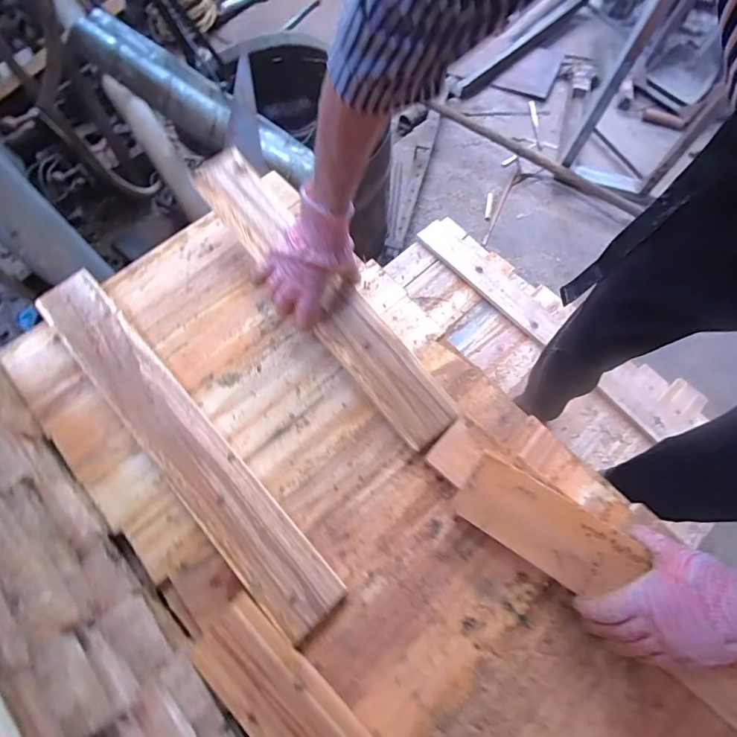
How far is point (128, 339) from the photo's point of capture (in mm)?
596

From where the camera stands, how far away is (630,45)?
4.148 ft

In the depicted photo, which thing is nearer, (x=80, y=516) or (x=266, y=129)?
(x=80, y=516)

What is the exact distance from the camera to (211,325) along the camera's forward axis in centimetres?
62.3

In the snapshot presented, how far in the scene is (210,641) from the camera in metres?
0.462

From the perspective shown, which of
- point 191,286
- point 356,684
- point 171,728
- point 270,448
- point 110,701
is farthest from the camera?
point 191,286

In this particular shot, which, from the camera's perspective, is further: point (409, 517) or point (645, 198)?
point (645, 198)

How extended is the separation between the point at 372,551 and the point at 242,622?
16.3cm

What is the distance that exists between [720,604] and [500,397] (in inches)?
11.55

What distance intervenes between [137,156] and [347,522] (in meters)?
1.953

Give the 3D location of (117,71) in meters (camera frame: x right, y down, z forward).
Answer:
(-0.648, -0.765, 1.093)

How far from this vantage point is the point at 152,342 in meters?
0.621

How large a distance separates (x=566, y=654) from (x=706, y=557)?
18.4 cm

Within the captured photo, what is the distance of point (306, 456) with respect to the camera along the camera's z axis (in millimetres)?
547

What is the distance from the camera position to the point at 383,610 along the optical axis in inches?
19.13

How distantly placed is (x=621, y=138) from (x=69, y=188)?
7.716ft

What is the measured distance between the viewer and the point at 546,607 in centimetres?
48.9

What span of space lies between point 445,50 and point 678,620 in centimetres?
52.0

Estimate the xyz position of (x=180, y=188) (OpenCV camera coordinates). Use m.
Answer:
(-0.810, -0.774, 1.825)

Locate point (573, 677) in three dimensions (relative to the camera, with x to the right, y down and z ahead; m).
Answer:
(0.225, 0.339, 0.465)

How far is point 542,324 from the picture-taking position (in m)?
1.090

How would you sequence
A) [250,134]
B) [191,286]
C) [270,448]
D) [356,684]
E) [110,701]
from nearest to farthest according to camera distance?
[110,701] < [356,684] < [270,448] < [191,286] < [250,134]

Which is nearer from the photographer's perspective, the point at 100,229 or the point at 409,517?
the point at 409,517
